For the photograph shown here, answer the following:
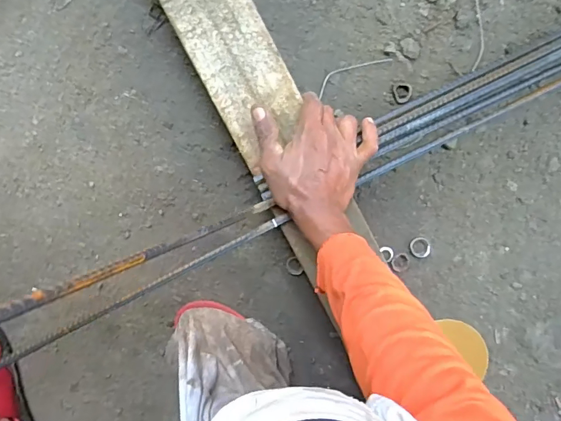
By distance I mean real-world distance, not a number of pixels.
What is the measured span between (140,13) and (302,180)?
299mm

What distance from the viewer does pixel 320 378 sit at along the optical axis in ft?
1.973

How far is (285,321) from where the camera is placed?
1.911 feet

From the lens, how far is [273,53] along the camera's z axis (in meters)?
0.502

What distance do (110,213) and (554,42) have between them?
0.597 m

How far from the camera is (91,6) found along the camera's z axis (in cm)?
53.2

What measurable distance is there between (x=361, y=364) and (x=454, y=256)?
0.965 ft

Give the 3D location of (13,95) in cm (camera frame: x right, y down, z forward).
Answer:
(-32.8, -14.1, 53.5)

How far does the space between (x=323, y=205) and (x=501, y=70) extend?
0.282m

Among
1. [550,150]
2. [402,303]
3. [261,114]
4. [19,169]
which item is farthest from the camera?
[550,150]

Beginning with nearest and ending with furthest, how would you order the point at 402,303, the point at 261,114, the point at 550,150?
1. the point at 402,303
2. the point at 261,114
3. the point at 550,150

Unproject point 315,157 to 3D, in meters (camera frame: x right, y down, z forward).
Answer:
(0.037, -0.056, 0.465)

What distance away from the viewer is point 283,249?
1.860 ft

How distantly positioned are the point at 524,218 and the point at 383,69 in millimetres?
277

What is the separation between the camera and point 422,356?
31.1 centimetres

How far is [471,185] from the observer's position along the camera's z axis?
1.948 ft

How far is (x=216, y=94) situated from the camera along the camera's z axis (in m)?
0.501

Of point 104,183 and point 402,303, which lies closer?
point 402,303

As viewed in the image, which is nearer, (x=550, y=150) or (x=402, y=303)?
(x=402, y=303)

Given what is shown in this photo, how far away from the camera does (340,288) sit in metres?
0.389

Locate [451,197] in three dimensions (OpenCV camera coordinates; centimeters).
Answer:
(23.4, -1.8, 59.2)

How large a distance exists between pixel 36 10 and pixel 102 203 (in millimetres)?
245

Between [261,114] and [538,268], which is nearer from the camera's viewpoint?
[261,114]
